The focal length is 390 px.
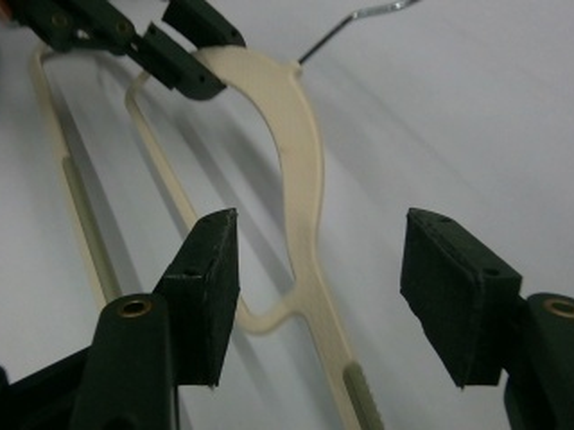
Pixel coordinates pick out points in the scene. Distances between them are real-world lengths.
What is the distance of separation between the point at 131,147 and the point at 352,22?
0.17 metres

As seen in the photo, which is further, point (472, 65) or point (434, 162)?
point (472, 65)

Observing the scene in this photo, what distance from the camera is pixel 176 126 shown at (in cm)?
23.1

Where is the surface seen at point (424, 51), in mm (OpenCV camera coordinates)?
(85, -101, 239)

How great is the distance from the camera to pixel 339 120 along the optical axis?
21.7cm

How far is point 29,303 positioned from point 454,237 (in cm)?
18.8

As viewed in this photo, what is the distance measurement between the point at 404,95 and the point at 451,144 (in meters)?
0.04

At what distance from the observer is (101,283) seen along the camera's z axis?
0.18 m

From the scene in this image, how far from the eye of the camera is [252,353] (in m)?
0.16

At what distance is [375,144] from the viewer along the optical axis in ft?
0.67

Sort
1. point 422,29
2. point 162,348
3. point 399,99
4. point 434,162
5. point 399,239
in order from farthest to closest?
1. point 422,29
2. point 399,99
3. point 434,162
4. point 399,239
5. point 162,348

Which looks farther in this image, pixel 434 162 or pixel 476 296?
pixel 434 162

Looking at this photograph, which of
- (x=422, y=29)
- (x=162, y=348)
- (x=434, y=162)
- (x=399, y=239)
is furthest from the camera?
(x=422, y=29)

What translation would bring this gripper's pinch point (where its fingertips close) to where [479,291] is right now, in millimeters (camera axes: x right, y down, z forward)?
(26, 7, -43)

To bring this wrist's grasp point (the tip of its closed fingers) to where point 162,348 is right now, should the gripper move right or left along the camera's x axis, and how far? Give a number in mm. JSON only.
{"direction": "left", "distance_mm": 28}

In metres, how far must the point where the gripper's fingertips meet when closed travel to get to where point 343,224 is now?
0.07

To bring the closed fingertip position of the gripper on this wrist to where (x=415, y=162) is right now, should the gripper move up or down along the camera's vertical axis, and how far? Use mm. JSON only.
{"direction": "up", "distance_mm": 33}

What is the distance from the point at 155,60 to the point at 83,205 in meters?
0.09

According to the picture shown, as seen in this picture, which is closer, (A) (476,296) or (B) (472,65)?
(A) (476,296)

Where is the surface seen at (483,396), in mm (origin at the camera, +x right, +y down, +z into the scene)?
(70, 65, 138)

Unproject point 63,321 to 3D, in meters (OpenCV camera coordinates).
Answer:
(-0.100, 0.048, 0.174)

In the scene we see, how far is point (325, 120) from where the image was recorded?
218mm

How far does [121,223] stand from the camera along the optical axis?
0.20 meters

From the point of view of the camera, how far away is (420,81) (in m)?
0.23

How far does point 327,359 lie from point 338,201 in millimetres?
74

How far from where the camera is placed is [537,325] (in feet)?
0.21

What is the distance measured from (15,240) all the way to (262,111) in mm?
150
